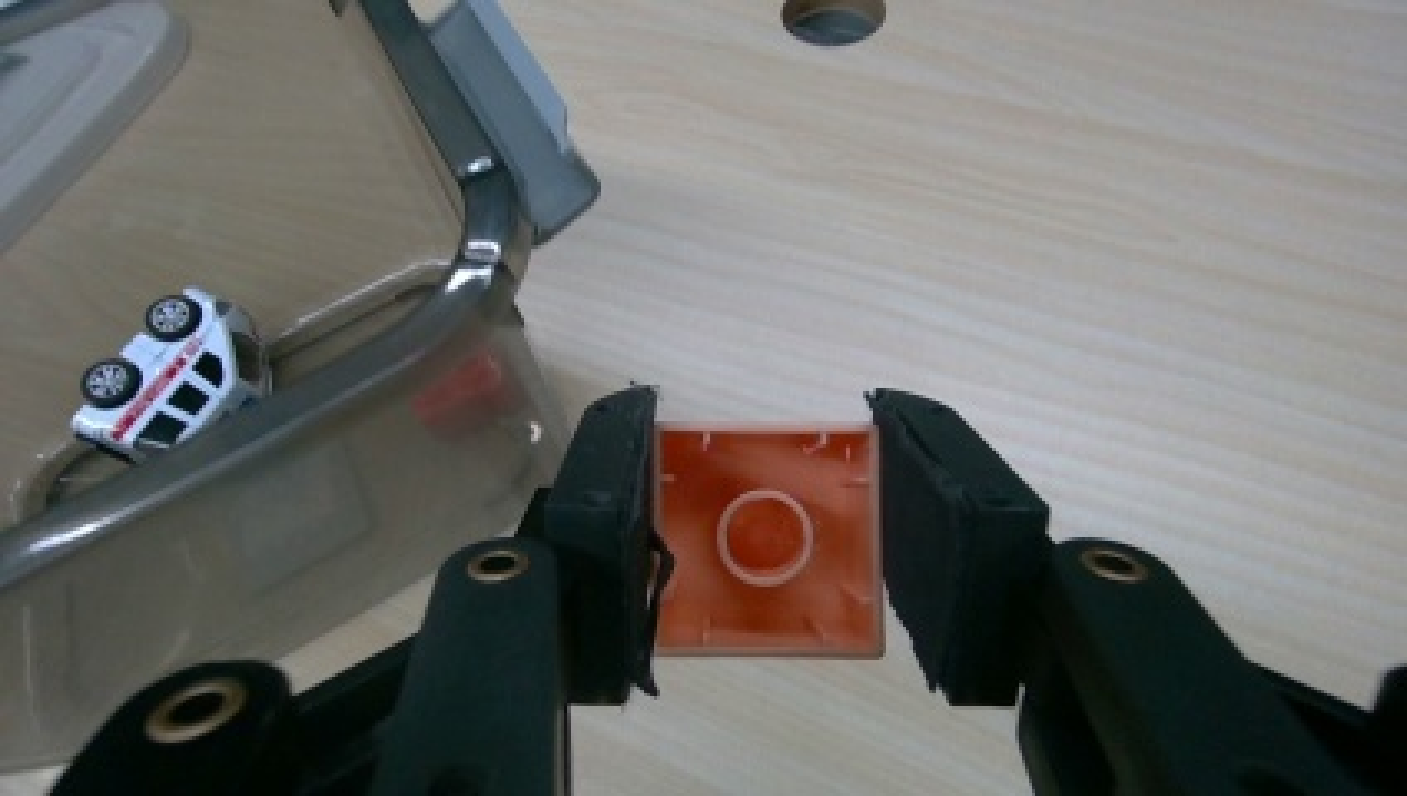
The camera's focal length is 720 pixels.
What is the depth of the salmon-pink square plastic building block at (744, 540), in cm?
9.2
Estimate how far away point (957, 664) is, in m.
0.07
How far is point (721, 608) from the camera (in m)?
0.09
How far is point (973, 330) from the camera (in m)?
0.26
